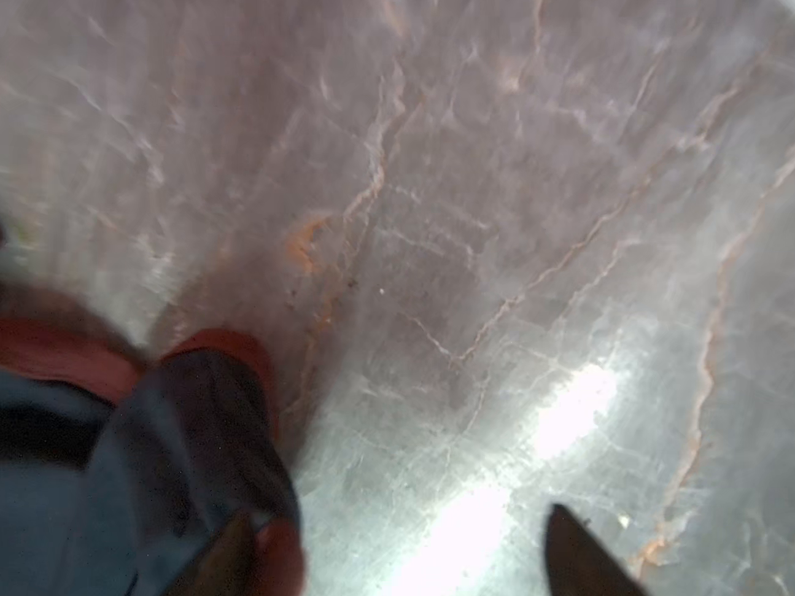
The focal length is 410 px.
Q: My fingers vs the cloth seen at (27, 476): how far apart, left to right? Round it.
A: left: 11 centimetres
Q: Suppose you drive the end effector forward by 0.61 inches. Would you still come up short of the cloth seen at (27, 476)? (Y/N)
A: Y
